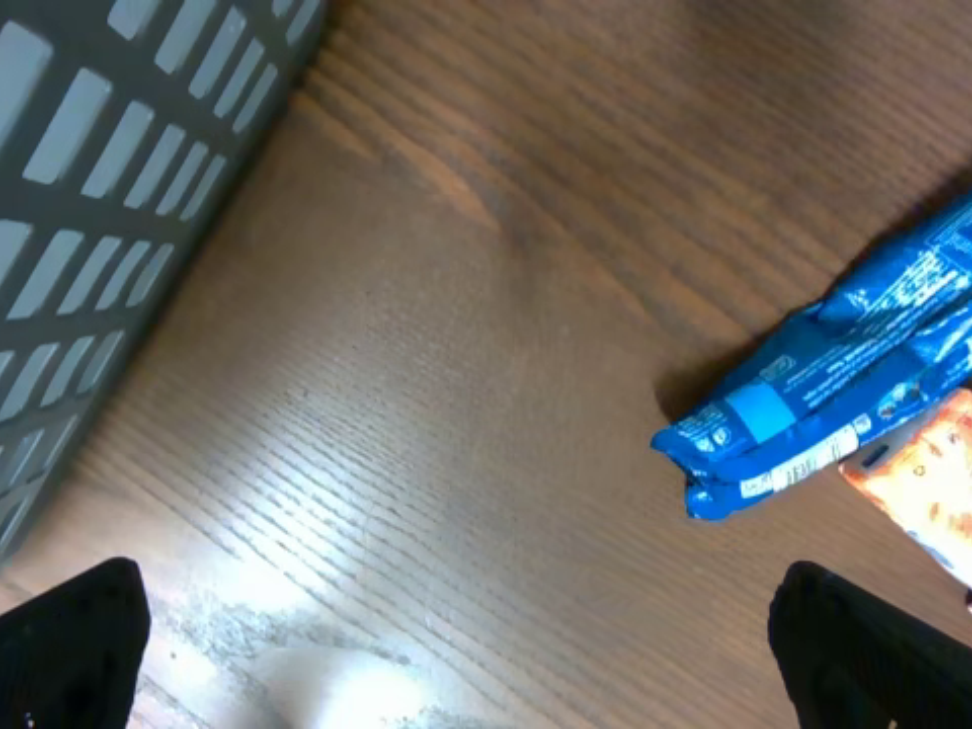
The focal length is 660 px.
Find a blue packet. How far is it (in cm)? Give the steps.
Location: (883, 345)
Edge pixels: (836, 289), (926, 406)
Apparent size = √((926 - 836)² + (406 - 289)²) = 148 px
Physical size ≈ 5.6 cm
Distance from the camera = focal length · physical size / apparent size = 660 · 5.6 / 148 = 25.0 cm
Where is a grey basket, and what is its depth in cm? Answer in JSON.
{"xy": [33, 130], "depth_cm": 13.2}
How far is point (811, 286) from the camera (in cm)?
27.7
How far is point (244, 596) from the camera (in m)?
0.296
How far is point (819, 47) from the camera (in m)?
0.270
